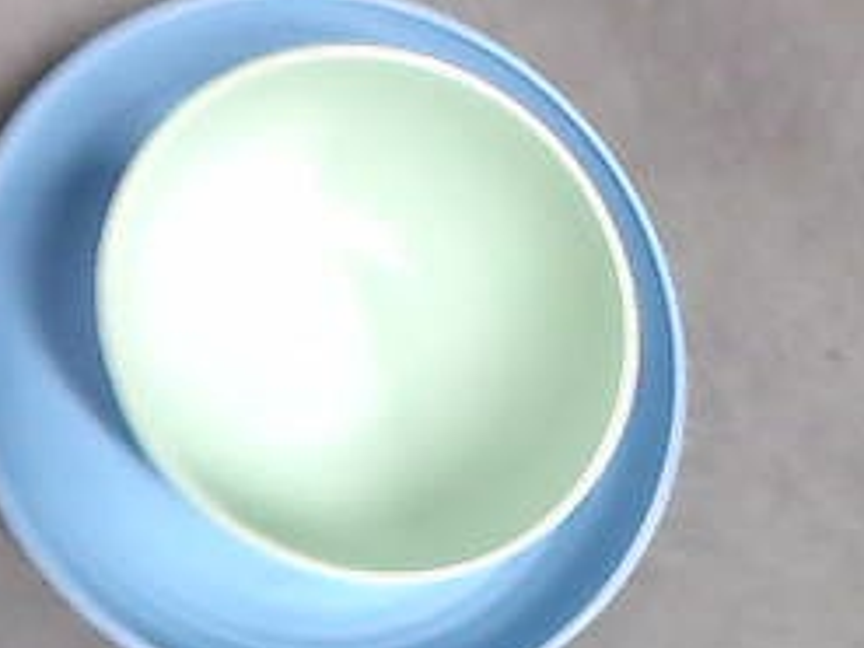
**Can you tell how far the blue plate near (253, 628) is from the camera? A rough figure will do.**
16 inches

